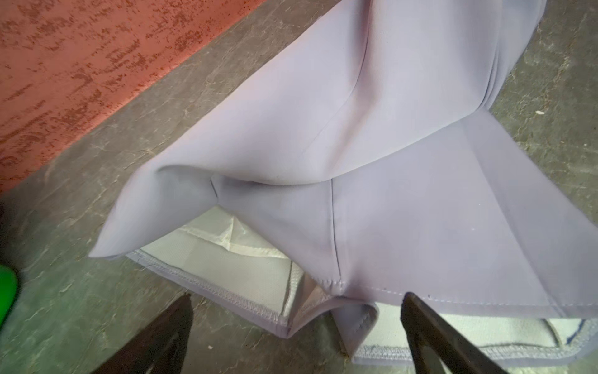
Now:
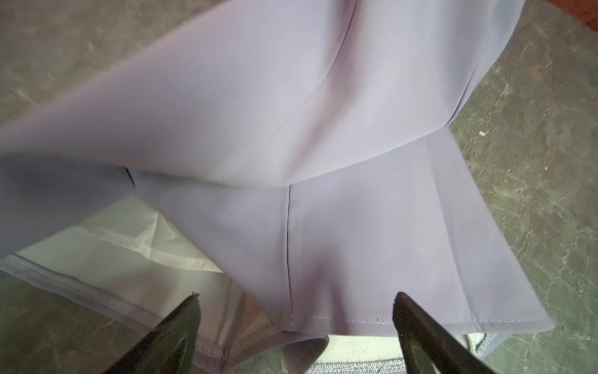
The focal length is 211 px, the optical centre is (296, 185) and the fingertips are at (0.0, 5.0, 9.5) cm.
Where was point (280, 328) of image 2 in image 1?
[332, 294]
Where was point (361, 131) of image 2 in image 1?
[389, 126]
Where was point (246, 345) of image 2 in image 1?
[305, 312]
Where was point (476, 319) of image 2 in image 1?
[557, 302]
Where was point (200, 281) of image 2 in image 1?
[266, 266]
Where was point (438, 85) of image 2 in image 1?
[462, 74]
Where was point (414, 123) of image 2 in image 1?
[444, 112]
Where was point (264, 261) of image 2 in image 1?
[315, 243]
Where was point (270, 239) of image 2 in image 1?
[319, 225]
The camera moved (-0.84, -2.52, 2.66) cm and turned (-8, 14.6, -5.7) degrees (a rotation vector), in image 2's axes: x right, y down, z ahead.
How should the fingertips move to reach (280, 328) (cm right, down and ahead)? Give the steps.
Match in image 1: (332, 294)
Lens distortion: small
With the camera's turn undone = (332, 294) rotated by (8, -14.6, 5.7) degrees = (268, 259)
Shift in y = 259 - 328 = -69 px
Pixels from centre = 259 - 185 = 74 px
Depth = (focal length * move down - pixels from centre * move ahead) / shift = (211 * (-2.52) - 74 * 2.66) / (-69) = (-531.72 - 196.84) / (-69) = -728.56 / (-69) = 10.6 cm
Right of the camera ~ -0.8 cm
Down from the camera ~ 6.8 cm
Offset = (right, down, depth) - fingertips = (-0.8, 6.8, 10.6) - (0.0, 5.0, 9.5) = (-0.8, 1.8, 1.1) cm
Between the fingers? no
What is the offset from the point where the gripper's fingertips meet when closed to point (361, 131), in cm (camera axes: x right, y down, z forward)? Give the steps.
Match in image 1: (389, 126)
Lens distortion: small
With the camera's turn undone = (389, 126) rotated by (8, -14.6, 5.7) degrees = (339, 106)
Shift in y = 106 - 131 = -25 px
Pixels from centre = 106 - 185 = -79 px
Depth = (focal length * move down - pixels from centre * move ahead) / shift = (211 * (-2.52) - (-79) * 2.66) / (-25) = (-531.72 - (-210.14)) / (-25) = -321.58 / (-25) = 12.9 cm
Right of the camera ~ 4.0 cm
Down from the camera ~ -3.1 cm
Offset = (right, down, depth) - fingertips = (4.0, -3.1, 12.9) - (0.0, 5.0, 9.5) = (4.0, -8.1, 3.4) cm
Between the fingers? no
